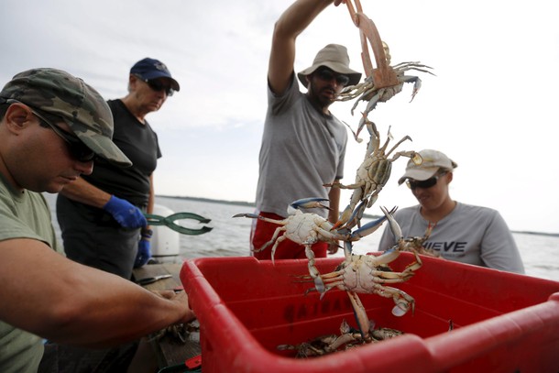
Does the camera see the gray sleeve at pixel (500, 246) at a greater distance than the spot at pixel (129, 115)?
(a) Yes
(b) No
b
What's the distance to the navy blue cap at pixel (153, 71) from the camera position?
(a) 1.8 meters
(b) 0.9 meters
a
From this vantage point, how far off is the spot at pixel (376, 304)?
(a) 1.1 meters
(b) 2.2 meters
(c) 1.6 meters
a
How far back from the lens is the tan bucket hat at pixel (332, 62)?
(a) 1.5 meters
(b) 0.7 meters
a
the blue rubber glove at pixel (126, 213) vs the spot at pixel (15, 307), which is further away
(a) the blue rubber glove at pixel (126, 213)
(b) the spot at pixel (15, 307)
a
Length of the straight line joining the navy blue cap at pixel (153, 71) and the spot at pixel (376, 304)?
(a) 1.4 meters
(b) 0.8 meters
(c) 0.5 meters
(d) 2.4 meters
a
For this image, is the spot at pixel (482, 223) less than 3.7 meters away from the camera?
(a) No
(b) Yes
b
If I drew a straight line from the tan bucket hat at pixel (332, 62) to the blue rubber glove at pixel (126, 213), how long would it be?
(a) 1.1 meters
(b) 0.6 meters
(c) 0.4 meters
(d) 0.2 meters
a
